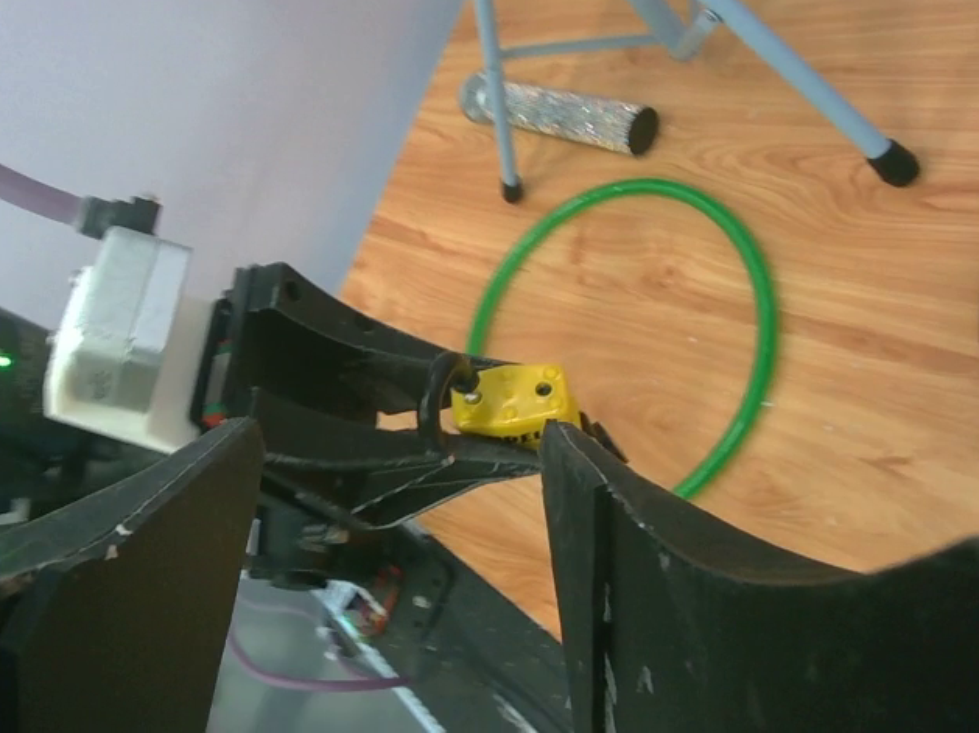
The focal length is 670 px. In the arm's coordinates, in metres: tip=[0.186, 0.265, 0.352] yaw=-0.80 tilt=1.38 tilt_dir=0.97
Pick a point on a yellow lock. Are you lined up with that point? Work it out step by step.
Yellow lock: pixel (519, 399)
Spot straight below the gripper: (838, 565)
Error right in the image: about -0.034 m
Error up in the image: about 0.043 m
Image right, in the arm's axes = (cos(yaw), sin(yaw)) = (cos(-0.80), sin(-0.80)) = (0.697, -0.717)
Image up, in the arm's axes = (-sin(yaw), cos(yaw)) = (0.717, 0.697)
Move = error right * image right + error up * image up = -0.034 * (0.697, -0.717) + 0.043 * (0.717, 0.697) = (0.007, 0.054) m
New position = tip + move = (0.186, 0.265) + (0.007, 0.054) = (0.193, 0.319) m
Length of the move = sqrt(0.007^2 + 0.054^2) = 0.054 m
Lined up (within 0.02 m)? 0.054 >= 0.02, so no
